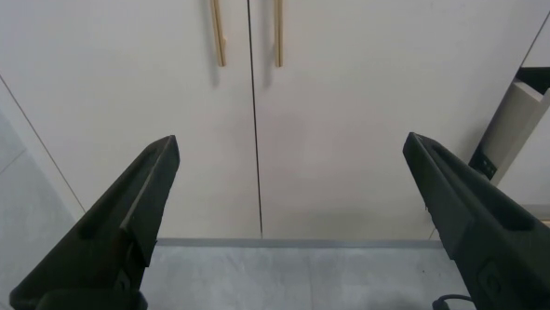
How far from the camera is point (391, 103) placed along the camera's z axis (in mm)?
498

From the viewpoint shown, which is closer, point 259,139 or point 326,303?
point 259,139

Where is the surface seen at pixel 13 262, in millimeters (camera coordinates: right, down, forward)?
(-481, 199, 544)

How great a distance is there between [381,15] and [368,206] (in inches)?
15.88

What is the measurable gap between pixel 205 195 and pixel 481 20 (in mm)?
552

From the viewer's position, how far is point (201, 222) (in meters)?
0.703

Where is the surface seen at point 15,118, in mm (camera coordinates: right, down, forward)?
(-441, -61, 505)

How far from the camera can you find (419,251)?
0.813m

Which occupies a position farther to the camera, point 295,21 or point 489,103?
point 489,103

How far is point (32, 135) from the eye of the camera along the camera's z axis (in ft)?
1.735

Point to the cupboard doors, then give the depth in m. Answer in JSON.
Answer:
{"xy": [328, 108], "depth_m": 0.503}

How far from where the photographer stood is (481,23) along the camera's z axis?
1.368 ft

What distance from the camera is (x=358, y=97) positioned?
489 millimetres

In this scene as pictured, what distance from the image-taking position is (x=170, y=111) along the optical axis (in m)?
0.499

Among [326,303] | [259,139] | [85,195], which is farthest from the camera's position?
[326,303]

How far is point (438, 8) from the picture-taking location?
0.403m

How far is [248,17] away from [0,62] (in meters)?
0.375

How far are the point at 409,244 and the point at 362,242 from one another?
12.5cm
